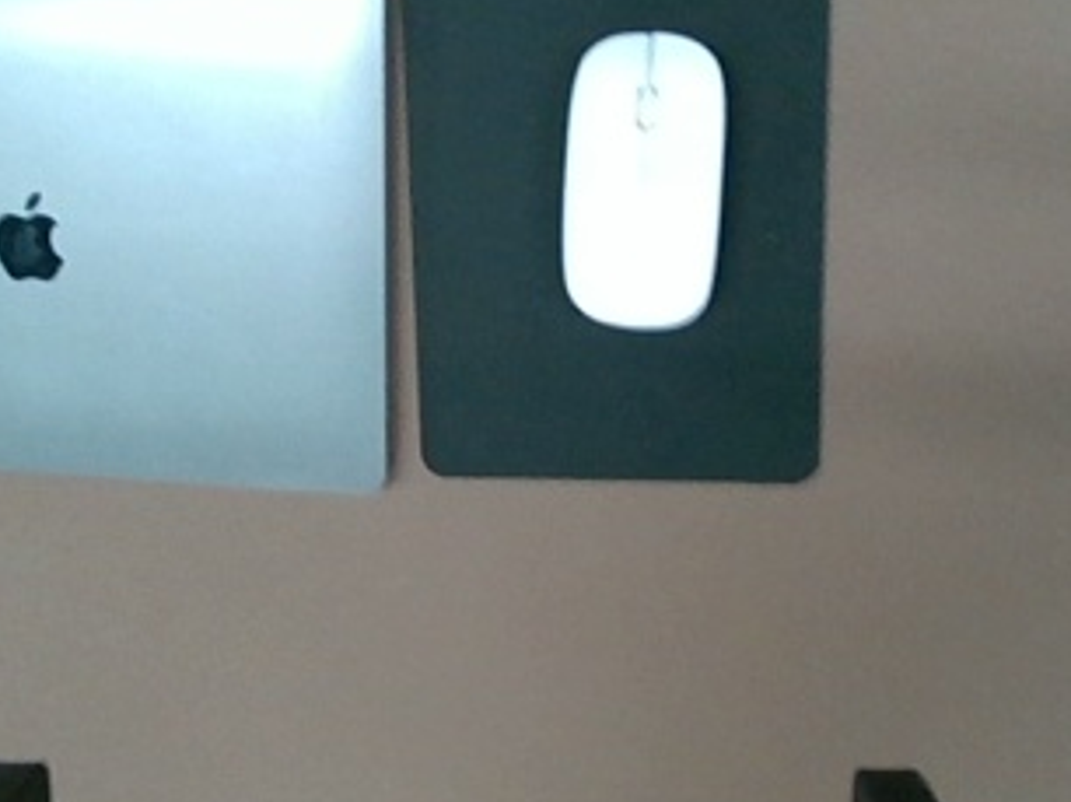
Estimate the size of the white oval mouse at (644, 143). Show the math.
Physical size ≈ 11.4 cm
Edge pixels: (636, 327), (650, 33)
Apparent size = √((650 − 636)² + (327 − 33)²) = 294 px
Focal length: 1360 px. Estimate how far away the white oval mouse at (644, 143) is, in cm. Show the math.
Distance from the camera = focal length × physical size ÷ apparent size = 1360 × 11.4 ÷ 294 = 52.7 cm
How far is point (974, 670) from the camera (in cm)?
56.2
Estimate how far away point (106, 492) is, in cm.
58.8
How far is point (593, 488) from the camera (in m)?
0.563
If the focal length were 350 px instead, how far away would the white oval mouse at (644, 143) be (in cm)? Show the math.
Distance from the camera = focal length × physical size ÷ apparent size = 350 × 11.4 ÷ 294 = 13.6 cm
